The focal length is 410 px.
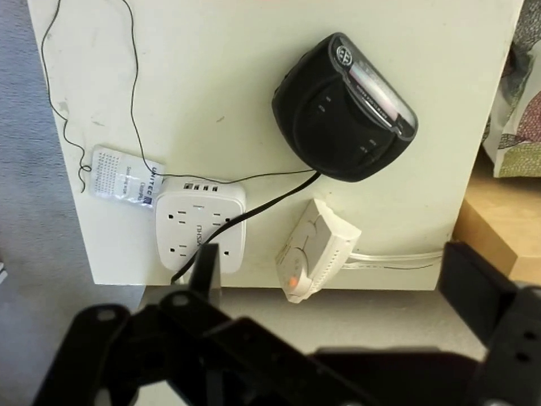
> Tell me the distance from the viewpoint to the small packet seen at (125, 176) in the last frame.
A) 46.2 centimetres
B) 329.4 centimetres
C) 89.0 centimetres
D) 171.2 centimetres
A
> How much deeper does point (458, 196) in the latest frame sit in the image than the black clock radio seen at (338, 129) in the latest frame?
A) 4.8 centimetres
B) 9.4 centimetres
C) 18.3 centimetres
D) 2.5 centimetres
B
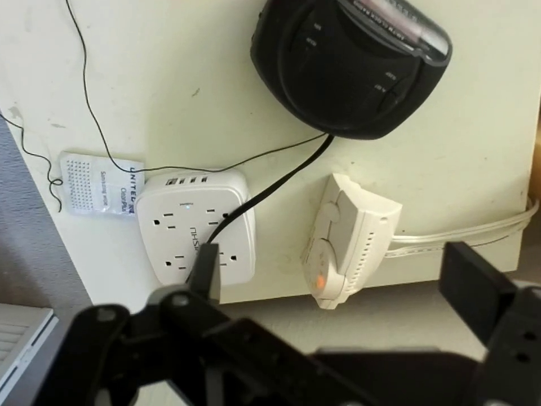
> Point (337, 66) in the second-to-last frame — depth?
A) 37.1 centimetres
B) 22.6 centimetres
A
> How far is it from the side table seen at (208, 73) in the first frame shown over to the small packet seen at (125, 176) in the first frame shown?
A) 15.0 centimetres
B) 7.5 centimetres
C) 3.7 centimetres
A
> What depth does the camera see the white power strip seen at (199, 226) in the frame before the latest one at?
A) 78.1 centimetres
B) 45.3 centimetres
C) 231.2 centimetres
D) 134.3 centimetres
B
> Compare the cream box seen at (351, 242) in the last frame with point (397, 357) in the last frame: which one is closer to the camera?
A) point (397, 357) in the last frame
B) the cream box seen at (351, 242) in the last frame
A
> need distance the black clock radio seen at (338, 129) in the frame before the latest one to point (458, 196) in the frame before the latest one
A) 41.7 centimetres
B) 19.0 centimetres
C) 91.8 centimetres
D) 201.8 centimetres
B
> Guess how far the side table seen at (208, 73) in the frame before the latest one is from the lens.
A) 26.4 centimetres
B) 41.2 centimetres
B
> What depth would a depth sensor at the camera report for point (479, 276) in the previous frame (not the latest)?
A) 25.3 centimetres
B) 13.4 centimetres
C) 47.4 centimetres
B
